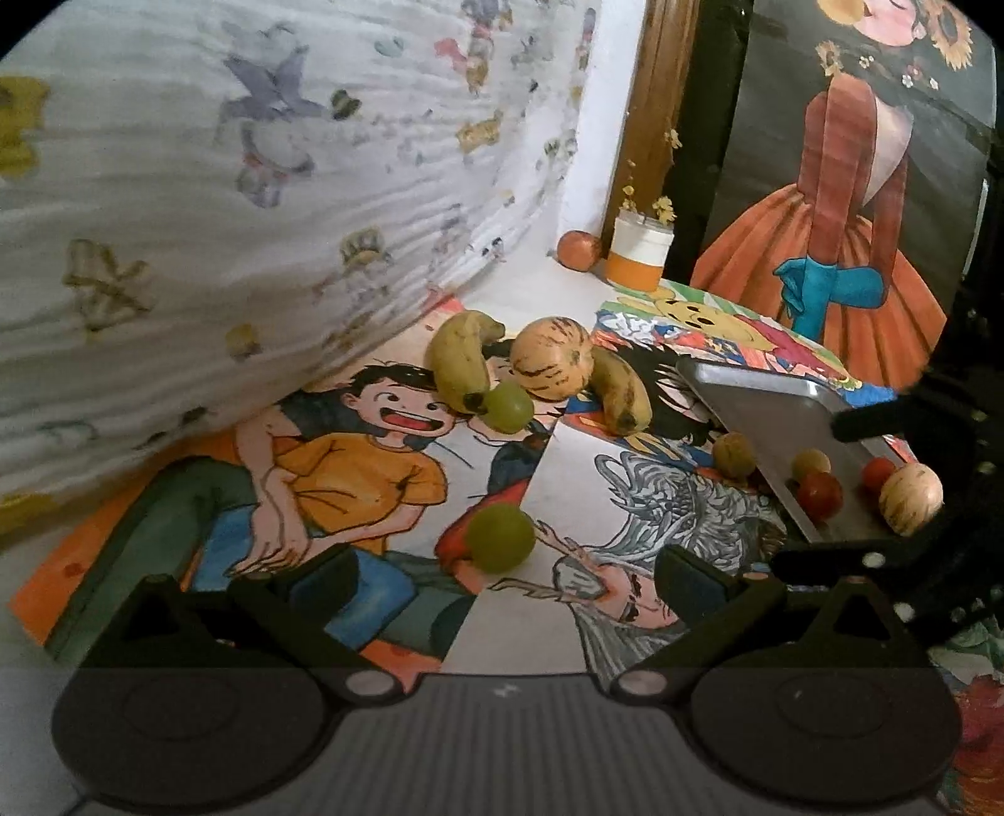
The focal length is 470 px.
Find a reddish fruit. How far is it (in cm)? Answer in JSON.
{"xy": [579, 250], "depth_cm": 61.1}
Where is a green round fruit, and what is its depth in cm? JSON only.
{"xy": [500, 538], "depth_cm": 16.6}
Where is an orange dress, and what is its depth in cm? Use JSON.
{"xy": [834, 252], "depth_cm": 69.0}
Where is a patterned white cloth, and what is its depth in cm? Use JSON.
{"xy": [251, 189], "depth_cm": 13.3}
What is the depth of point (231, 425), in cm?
19.9
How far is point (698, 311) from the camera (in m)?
0.581
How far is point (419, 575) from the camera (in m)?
0.164
